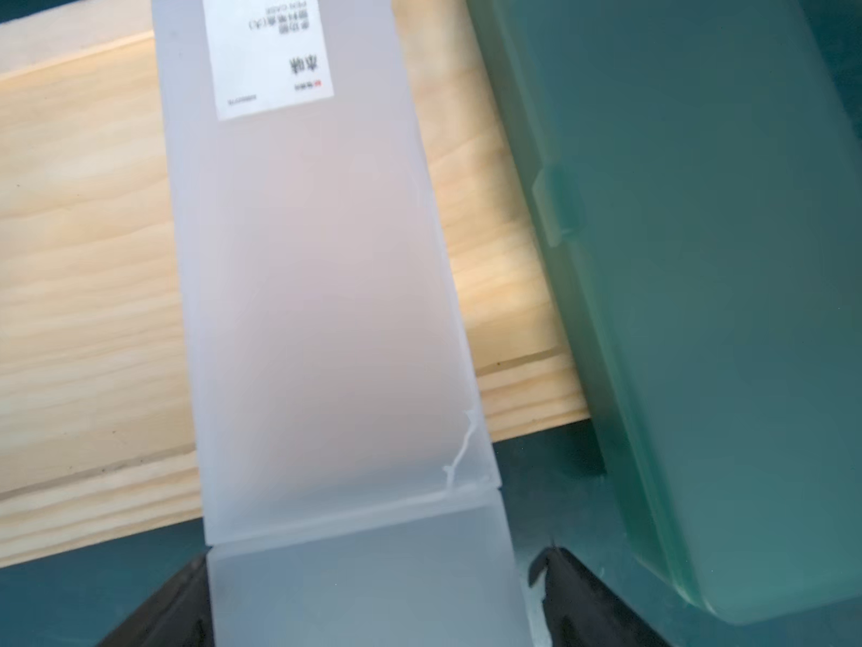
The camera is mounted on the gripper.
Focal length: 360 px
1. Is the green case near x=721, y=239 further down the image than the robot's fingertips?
No.
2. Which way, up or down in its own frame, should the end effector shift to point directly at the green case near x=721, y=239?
The gripper should go up.
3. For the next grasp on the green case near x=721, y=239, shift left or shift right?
Easy: right.
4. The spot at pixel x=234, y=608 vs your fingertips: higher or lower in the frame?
The spot at pixel x=234, y=608 is lower in the frame.
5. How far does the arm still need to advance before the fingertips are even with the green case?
Approximately 36 millimeters.
